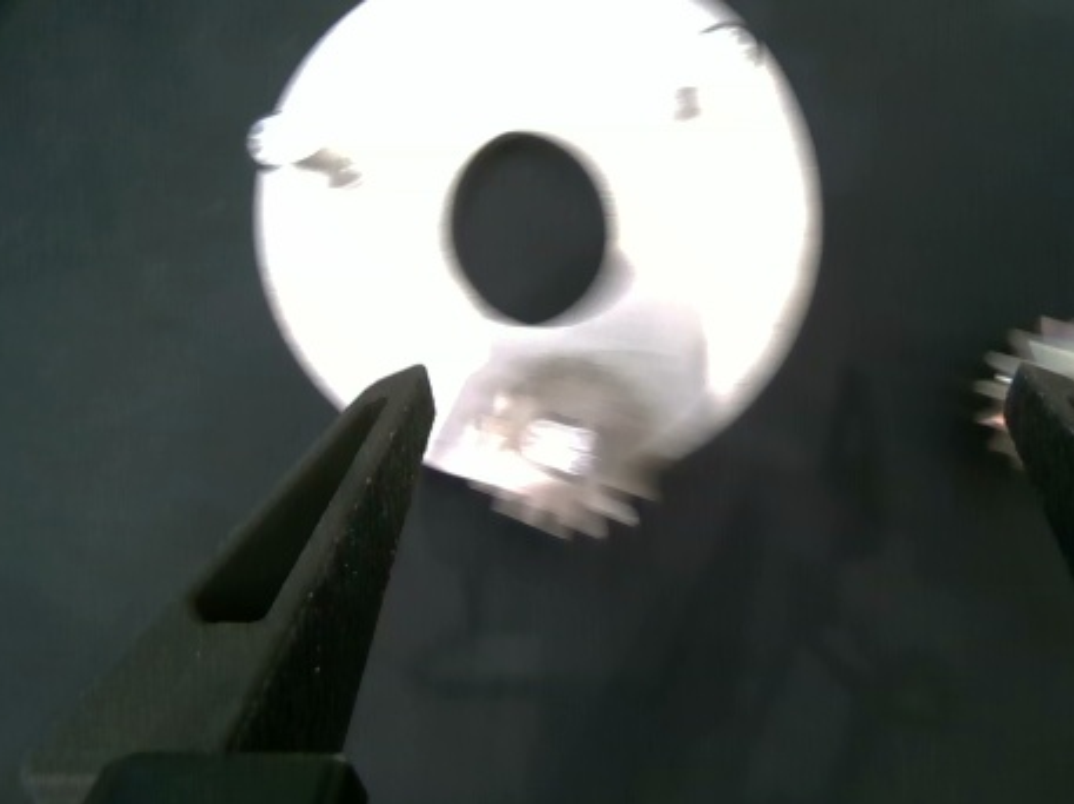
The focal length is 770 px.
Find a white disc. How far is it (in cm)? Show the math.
Pixel: (635, 83)
Endpoints: (259, 238), (816, 238)
Size in pixels = 816 - 259 = 557 px
Actual size: about 14.2 cm
Depth = focal length * actual size / size in pixels = 770 * 14.2 / 557 = 19.6 cm
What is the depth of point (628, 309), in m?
0.20
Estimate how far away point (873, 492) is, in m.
0.21
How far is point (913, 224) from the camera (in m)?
0.20
